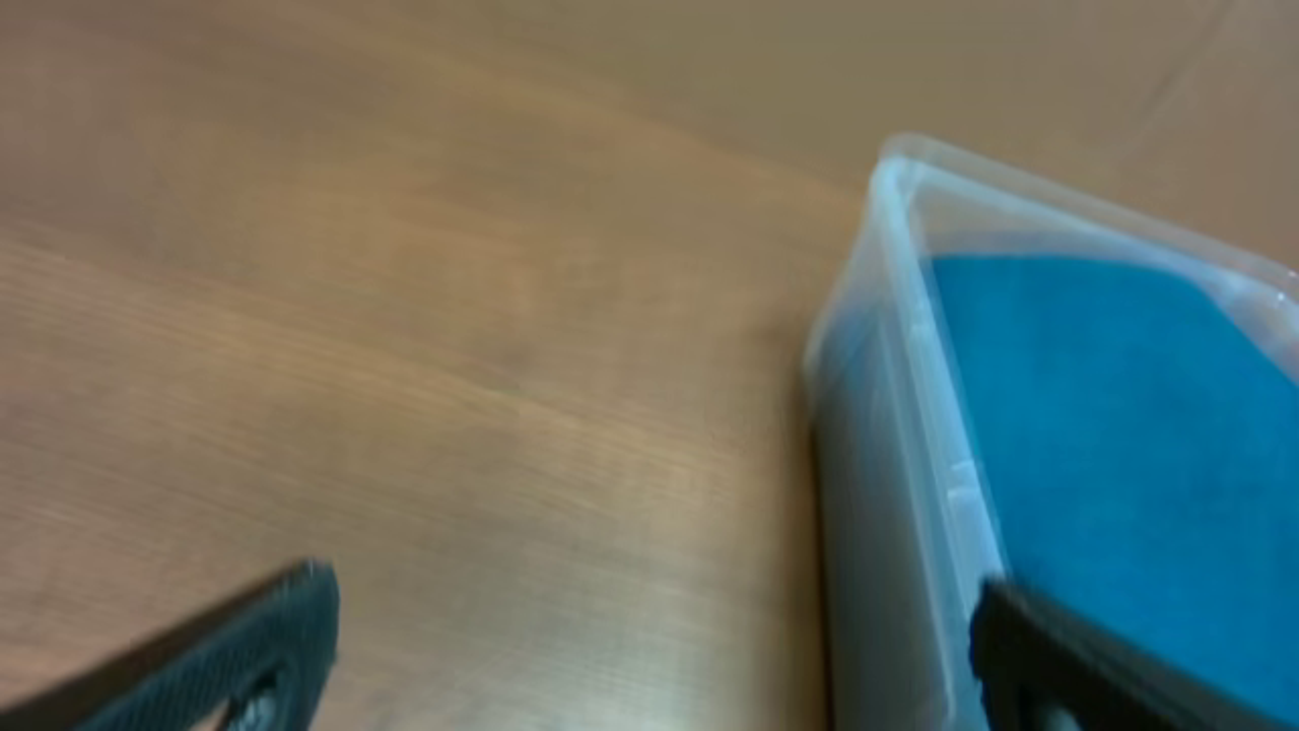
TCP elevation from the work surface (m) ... 0.184
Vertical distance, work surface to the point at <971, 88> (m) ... 0.108
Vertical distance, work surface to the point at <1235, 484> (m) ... 0.128
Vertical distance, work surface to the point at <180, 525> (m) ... 0.000
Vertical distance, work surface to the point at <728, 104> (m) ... 0.025
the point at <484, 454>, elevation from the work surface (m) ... 0.000
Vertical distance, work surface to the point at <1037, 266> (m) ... 0.128
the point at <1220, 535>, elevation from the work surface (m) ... 0.122
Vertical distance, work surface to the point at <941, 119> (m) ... 0.076
